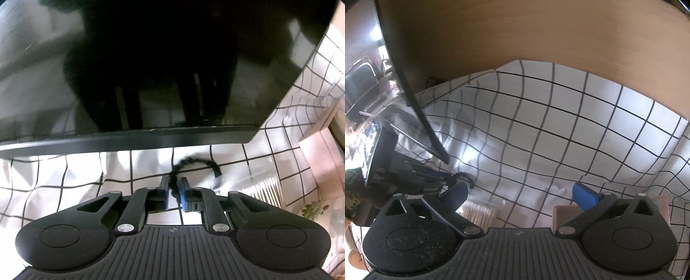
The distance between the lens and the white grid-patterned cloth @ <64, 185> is 12 centimetres.
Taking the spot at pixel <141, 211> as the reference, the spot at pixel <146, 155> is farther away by 8 centimetres.
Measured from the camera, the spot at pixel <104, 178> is 14 centimetres away.
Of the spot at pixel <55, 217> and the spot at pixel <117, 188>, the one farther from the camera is the spot at pixel <117, 188>.
